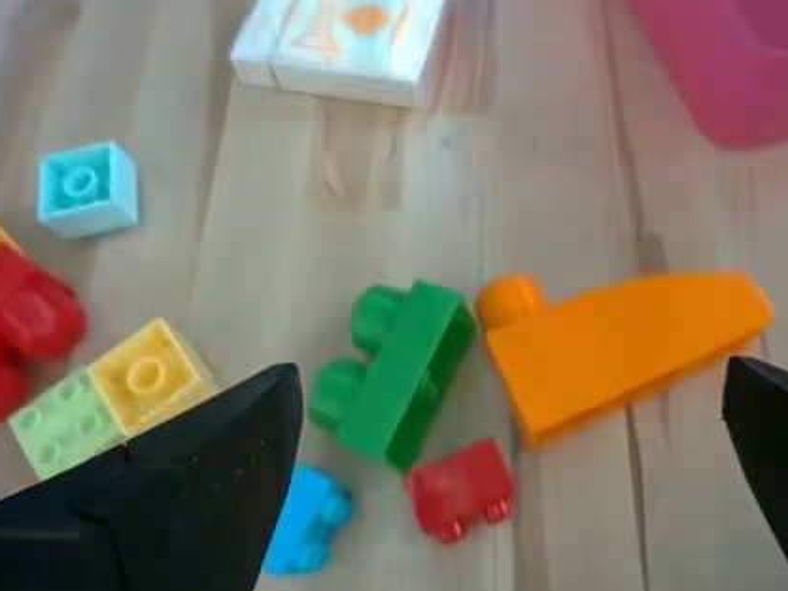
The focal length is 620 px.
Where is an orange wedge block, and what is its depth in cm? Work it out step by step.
Pixel: (624, 340)
Edge pixels: (499, 373), (714, 272)
Size in the image = √((714 - 499)² + (373 - 272)²) = 238 px
Actual size ≈ 8.5 cm
Depth = focal length · actual size / size in the image = 620 · 8.5 / 238 = 22.1 cm
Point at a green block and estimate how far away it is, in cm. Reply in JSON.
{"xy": [401, 371], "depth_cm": 20.9}
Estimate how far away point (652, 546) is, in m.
0.212
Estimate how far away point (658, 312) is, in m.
0.213
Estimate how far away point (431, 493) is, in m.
0.193
